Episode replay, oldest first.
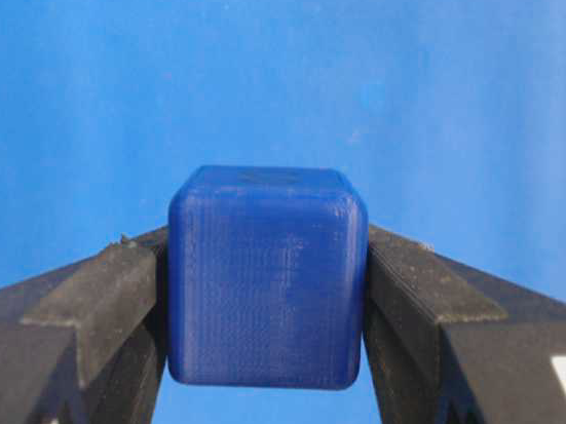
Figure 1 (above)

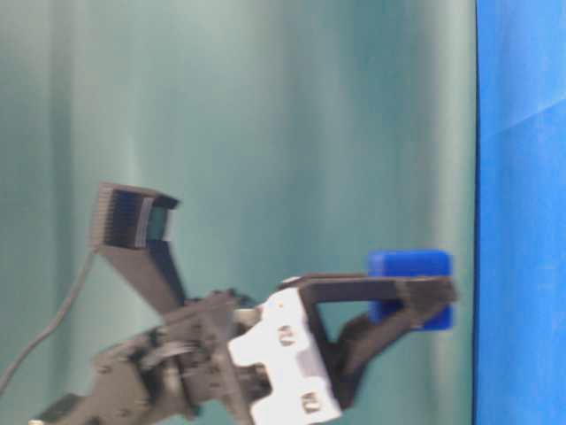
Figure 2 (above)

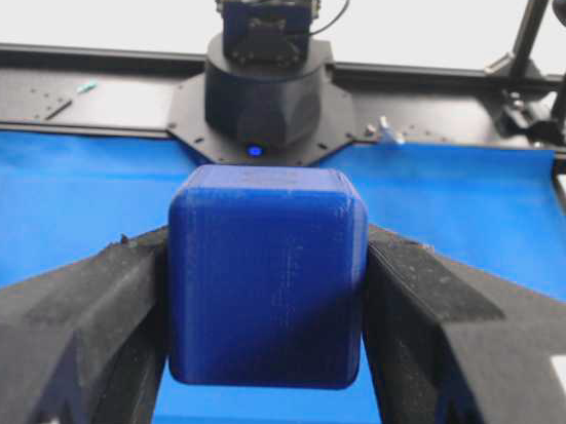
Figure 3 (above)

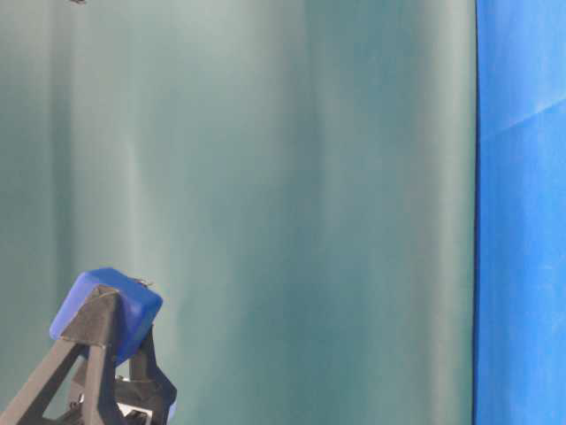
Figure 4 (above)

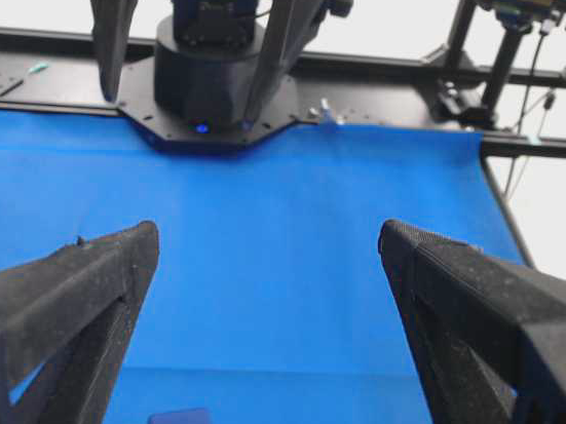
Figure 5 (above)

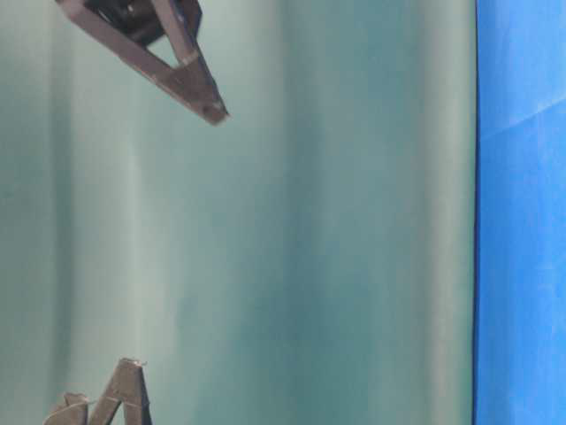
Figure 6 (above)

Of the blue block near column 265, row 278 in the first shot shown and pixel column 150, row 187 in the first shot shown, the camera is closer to the blue block near column 265, row 278 in the first shot shown.
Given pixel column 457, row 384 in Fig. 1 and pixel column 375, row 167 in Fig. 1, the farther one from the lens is pixel column 375, row 167 in Fig. 1.
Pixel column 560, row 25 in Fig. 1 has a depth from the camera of 297 mm.
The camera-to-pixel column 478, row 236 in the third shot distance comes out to 612 mm.
